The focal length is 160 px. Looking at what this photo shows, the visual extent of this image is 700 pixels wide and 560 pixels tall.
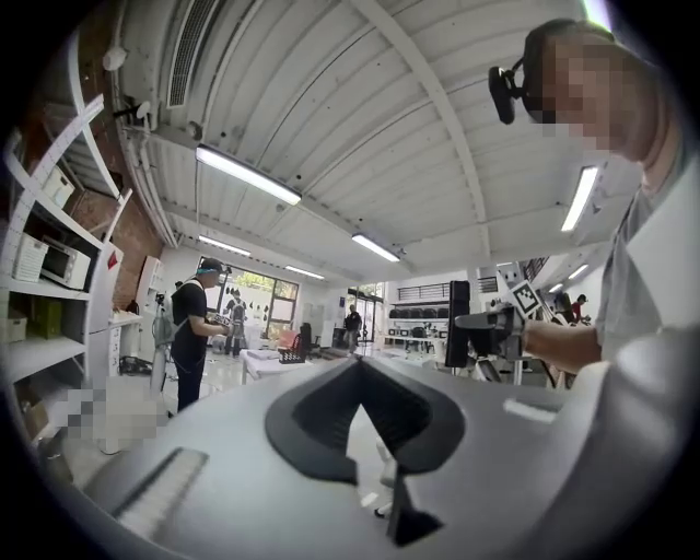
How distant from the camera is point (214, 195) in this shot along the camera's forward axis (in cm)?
208.5

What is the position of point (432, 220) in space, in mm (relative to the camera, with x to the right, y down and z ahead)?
(1281, -938, 2448)

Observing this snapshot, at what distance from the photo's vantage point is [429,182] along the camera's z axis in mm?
1753

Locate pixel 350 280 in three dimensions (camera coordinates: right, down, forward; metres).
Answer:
(-0.092, 0.076, 4.974)

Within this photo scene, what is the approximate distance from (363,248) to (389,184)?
184.0 cm

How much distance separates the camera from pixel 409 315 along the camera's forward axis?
376.2 cm

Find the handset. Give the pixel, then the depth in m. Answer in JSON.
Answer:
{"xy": [457, 301], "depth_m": 0.318}

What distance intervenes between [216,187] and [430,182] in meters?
3.100

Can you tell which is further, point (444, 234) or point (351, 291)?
point (351, 291)

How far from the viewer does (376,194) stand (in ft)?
6.839

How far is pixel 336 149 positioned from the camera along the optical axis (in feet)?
4.863

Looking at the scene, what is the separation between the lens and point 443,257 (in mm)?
3689

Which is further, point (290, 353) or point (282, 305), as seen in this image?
point (282, 305)

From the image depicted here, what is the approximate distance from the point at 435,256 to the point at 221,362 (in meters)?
5.567

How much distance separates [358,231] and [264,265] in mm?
3442

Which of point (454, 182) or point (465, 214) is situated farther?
point (465, 214)

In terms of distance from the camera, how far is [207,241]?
9.214 ft

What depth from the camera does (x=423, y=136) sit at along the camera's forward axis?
1.219m
